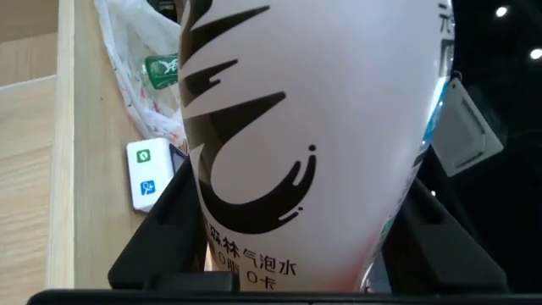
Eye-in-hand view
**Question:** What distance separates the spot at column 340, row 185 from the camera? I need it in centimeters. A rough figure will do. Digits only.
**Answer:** 6

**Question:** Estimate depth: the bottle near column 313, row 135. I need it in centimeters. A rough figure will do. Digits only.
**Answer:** 6

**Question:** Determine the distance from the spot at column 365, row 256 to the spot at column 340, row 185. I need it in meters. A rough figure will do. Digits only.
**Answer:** 0.03

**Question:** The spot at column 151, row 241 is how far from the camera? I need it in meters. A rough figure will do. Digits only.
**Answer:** 0.07

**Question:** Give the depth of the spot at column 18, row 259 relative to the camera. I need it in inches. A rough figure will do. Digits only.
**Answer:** 9

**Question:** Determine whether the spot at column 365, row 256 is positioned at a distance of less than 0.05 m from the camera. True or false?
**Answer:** false

